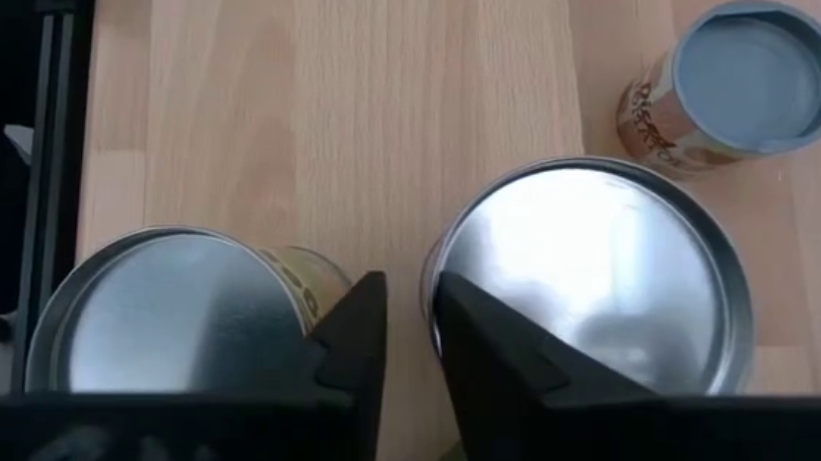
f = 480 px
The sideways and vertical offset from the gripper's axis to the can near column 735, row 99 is 0.134 meters to the right and 0.031 meters up.
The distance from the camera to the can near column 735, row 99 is 0.188 meters.
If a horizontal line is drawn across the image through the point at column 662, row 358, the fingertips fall above it.
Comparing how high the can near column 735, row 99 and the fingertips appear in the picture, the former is higher.
